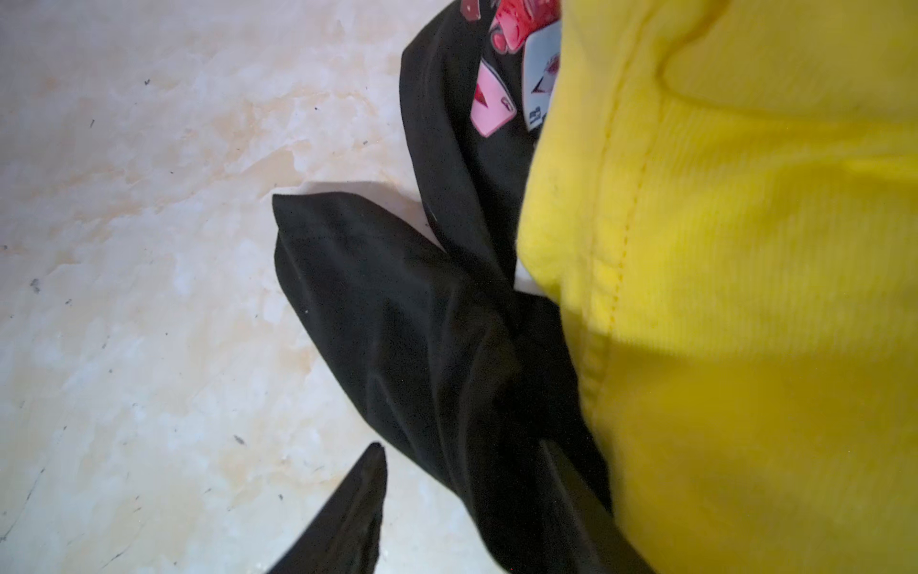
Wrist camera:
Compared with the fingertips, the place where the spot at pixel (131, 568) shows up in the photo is lower.
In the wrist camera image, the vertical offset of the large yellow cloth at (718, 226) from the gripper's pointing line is 6.8 centimetres up.
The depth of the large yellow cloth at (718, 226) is 6.2 centimetres.
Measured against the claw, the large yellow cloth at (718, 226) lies right.
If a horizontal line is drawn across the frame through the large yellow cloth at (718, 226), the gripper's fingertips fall below it.
